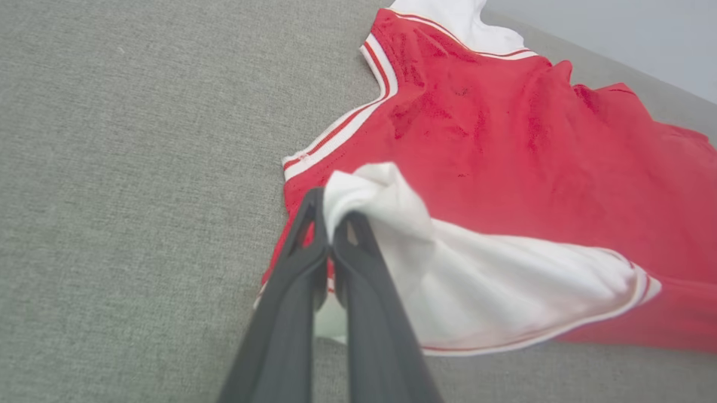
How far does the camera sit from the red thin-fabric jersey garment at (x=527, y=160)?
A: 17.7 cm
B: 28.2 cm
B

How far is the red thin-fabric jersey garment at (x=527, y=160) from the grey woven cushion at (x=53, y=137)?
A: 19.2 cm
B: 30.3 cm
B

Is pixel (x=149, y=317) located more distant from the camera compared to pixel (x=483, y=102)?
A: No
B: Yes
A

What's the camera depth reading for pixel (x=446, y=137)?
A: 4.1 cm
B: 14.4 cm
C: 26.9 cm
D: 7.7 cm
C

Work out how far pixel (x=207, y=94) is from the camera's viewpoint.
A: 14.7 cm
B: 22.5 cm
B

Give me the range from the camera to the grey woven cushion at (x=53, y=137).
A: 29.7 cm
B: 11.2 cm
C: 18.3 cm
C

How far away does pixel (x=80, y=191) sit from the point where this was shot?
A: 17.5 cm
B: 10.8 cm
A

